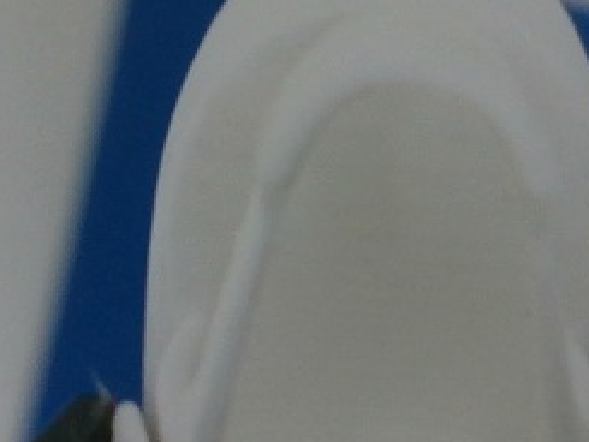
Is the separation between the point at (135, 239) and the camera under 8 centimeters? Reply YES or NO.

NO

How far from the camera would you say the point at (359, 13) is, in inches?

It's about 5.7 inches away.

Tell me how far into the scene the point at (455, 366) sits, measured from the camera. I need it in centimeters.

Estimated at 13.7 centimeters.

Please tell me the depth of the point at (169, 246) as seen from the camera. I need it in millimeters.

It's about 147 millimeters away.

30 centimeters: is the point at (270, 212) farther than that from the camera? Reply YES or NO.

NO

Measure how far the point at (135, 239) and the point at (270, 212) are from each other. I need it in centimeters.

roughly 4.8 centimeters

